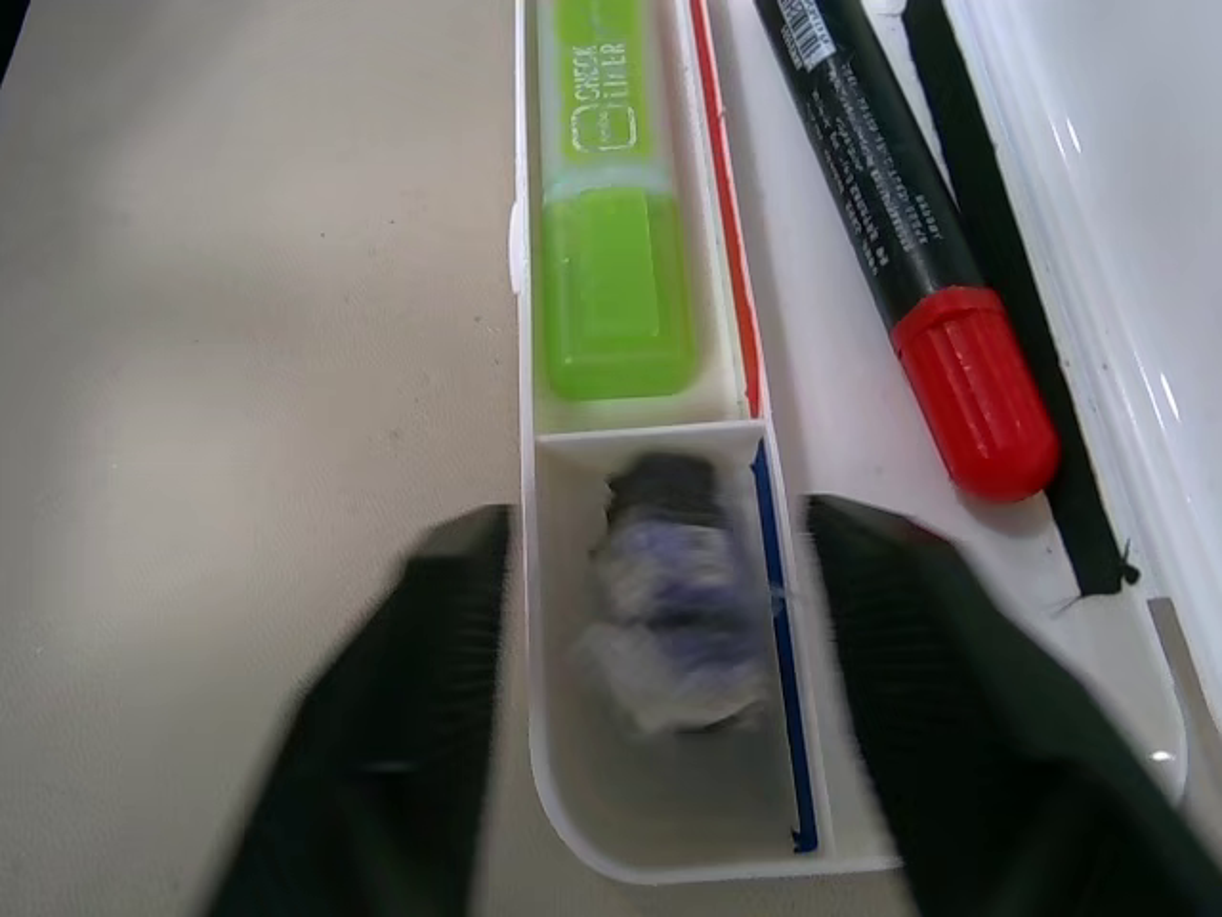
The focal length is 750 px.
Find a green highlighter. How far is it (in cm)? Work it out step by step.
Location: (617, 297)
Opposite edges: (542, 201), (676, 197)
Apparent size = sqrt((676 - 542)^2 + (201 - 197)^2) = 134 px
Actual size ≈ 2.5 cm
Distance = focal length * actual size / apparent size = 750 * 2.5 / 134 = 14.0 cm
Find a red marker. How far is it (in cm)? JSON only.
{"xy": [951, 335], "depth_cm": 12.4}
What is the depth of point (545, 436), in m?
0.13
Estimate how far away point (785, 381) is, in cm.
13.6
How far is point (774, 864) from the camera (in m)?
0.10
